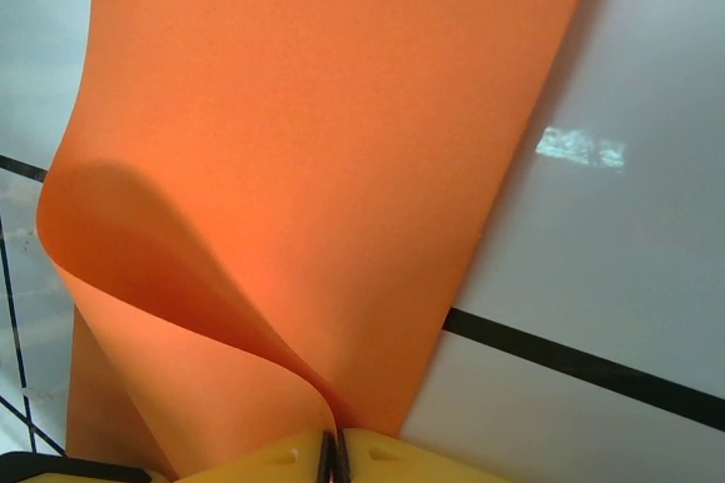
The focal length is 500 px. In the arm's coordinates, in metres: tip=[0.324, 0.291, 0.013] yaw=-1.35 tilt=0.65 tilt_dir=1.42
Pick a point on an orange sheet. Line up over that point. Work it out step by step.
Orange sheet: at (281, 162)
Going straight down, the gripper lands at: (334, 455)
Error right in the picture ≈ -0.006 m
Error up in the picture ≈ 0.054 m
Picture right, in the arm's axes = (cos(yaw), sin(yaw)) = (cos(-1.35), sin(-1.35)) = (0.219, -0.976)
Picture up, in the arm's axes = (-sin(yaw), cos(yaw)) = (0.976, 0.219)
Move = error right * picture right + error up * picture up = -0.006 * (0.219, -0.976) + 0.054 * (0.976, 0.219) = (0.051, 0.018) m
New position = tip + move = (0.324, 0.291) + (0.051, 0.018) = (0.375, 0.309) m
Length of the move = sqrt(0.051^2 + 0.018^2) = 0.054 m
Lined up to begin with (within 0.02 m)? 0.054 >= 0.02, so no
